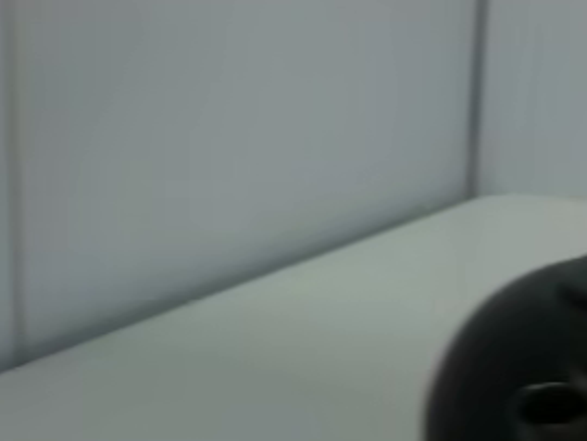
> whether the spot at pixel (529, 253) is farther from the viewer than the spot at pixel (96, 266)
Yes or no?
Yes.
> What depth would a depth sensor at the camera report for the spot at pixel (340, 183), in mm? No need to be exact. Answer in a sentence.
The camera is separated from the spot at pixel (340, 183) by 778 millimetres.
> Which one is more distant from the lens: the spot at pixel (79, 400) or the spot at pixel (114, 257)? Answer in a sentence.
In terms of distance to the camera, between the spot at pixel (79, 400) and the spot at pixel (114, 257) the larger belongs to the spot at pixel (114, 257).
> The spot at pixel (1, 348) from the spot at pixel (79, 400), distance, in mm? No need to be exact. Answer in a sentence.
As the crow flies, the spot at pixel (1, 348) to the spot at pixel (79, 400) is 74 millimetres.
